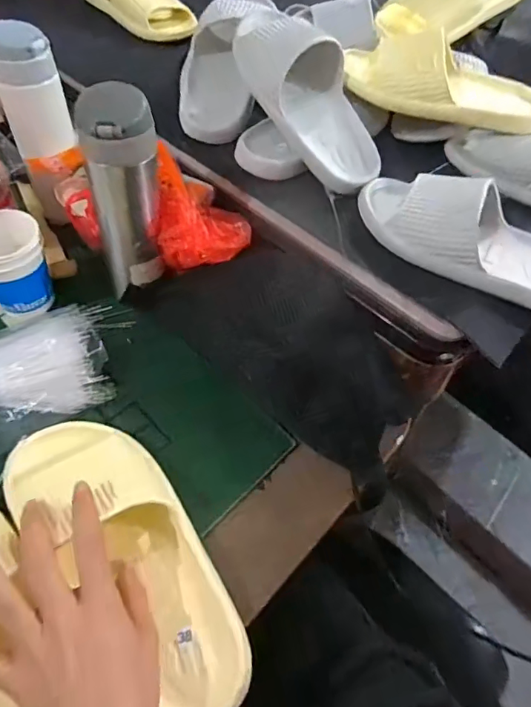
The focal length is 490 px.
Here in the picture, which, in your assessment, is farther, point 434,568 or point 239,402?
point 434,568

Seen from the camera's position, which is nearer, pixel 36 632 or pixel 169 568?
pixel 36 632

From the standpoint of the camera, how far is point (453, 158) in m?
0.57

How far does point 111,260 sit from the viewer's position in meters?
0.53

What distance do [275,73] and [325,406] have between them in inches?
15.16

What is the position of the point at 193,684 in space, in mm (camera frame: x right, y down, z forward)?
(-48, 221, 365)

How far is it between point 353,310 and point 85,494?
0.936 feet

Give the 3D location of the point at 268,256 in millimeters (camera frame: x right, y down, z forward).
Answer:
(3, -105, 511)

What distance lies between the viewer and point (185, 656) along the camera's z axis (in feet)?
1.23

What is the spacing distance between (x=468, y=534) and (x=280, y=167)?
95.1 centimetres

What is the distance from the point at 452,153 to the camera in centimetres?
57.4

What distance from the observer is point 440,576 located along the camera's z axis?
3.552 feet

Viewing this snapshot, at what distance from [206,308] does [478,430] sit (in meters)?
0.98

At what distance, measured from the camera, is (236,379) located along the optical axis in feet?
1.66

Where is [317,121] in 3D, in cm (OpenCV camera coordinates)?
(6.0, -27.0, 53.9)

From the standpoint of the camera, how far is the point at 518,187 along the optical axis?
1.725 feet

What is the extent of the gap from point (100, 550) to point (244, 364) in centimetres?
21.7

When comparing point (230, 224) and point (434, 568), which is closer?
point (230, 224)

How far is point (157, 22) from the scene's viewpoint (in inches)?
29.56

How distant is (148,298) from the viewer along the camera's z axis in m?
0.52

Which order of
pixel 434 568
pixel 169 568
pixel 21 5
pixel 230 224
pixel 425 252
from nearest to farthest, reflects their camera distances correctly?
1. pixel 169 568
2. pixel 425 252
3. pixel 230 224
4. pixel 434 568
5. pixel 21 5

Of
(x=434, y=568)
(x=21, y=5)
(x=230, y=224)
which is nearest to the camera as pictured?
(x=230, y=224)

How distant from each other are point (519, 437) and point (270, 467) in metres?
0.62
